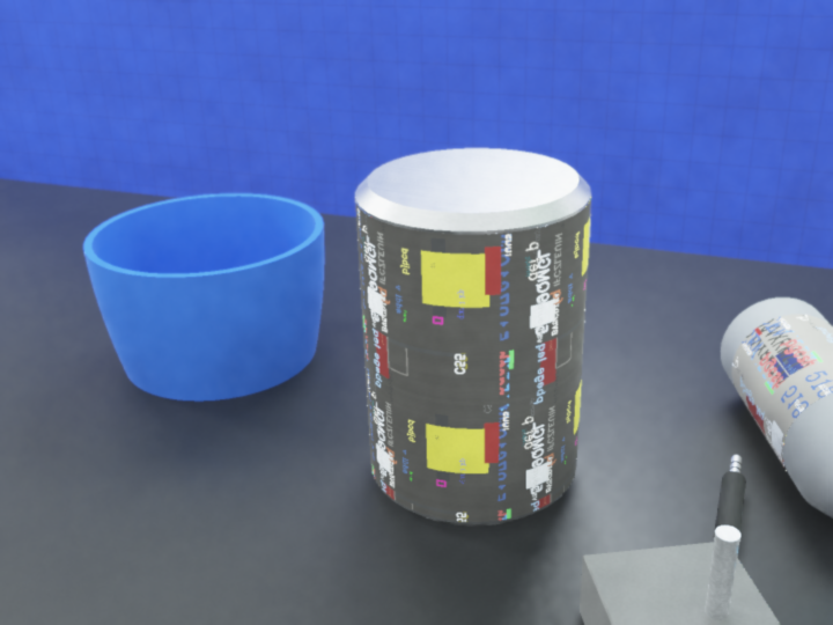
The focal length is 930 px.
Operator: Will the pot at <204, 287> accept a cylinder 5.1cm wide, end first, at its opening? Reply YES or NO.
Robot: YES
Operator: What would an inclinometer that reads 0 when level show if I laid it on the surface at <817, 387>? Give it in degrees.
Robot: 30
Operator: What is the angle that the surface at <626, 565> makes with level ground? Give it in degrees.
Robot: 0
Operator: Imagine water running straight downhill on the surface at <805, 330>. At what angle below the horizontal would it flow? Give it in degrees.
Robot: 3
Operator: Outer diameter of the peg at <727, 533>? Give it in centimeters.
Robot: 0.6
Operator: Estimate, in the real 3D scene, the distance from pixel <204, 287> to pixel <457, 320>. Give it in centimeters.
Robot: 12.8
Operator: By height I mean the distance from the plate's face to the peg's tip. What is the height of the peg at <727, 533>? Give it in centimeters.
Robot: 2.6
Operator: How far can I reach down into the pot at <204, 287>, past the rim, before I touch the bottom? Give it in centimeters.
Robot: 5.3
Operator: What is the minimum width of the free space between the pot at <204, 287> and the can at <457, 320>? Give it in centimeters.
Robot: 5.8
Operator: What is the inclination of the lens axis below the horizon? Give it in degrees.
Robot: 26
